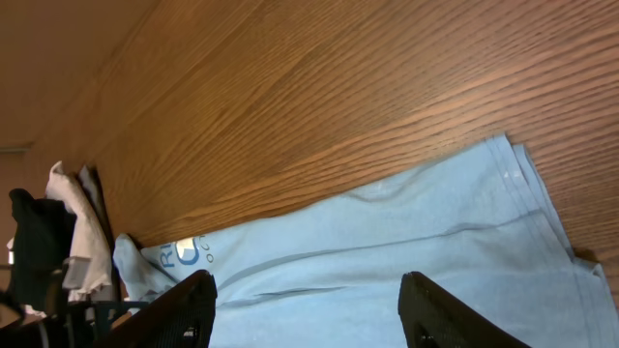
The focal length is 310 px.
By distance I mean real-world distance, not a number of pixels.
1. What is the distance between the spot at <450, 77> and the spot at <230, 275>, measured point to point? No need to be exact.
38 cm
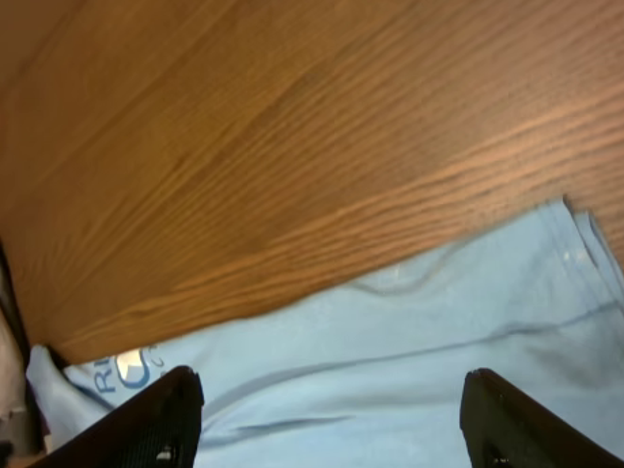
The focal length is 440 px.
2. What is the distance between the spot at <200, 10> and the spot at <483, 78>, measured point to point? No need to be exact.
29 cm
